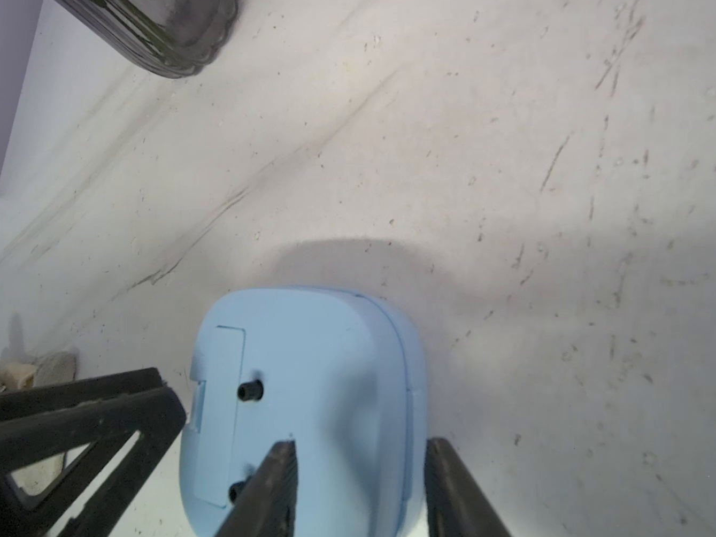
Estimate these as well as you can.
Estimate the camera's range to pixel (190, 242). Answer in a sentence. Pixel (190, 242) is at a depth of 22.3 centimetres.
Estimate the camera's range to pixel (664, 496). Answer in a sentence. Pixel (664, 496) is at a depth of 10.2 centimetres.
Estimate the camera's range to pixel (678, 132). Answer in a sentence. Pixel (678, 132) is at a depth of 11.0 centimetres.
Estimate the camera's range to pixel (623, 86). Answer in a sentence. Pixel (623, 86) is at a depth of 11.8 centimetres.
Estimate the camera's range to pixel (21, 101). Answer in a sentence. Pixel (21, 101) is at a depth of 44.6 centimetres.
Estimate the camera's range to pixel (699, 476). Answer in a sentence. Pixel (699, 476) is at a depth of 9.9 centimetres.
